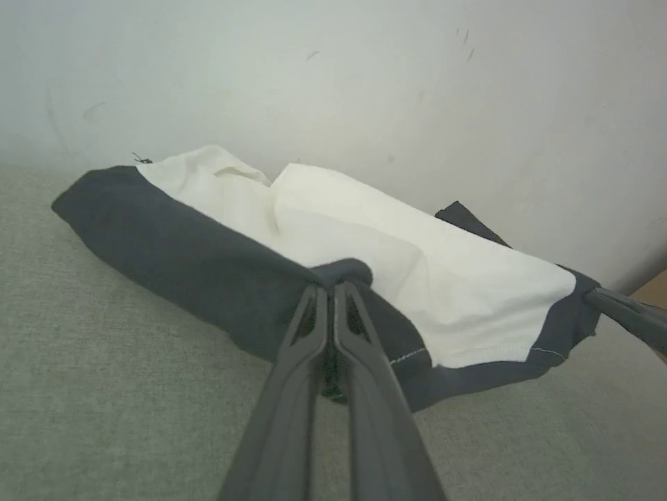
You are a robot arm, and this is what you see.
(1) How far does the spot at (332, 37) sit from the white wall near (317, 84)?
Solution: about 0.051m
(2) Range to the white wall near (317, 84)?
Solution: about 0.380m
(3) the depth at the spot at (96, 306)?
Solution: about 0.186m
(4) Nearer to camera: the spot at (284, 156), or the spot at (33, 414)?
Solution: the spot at (33, 414)
